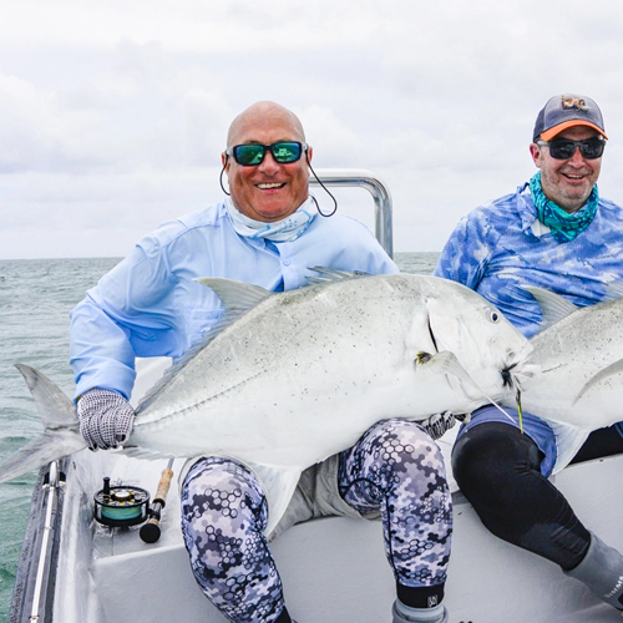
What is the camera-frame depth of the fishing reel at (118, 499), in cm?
236.3
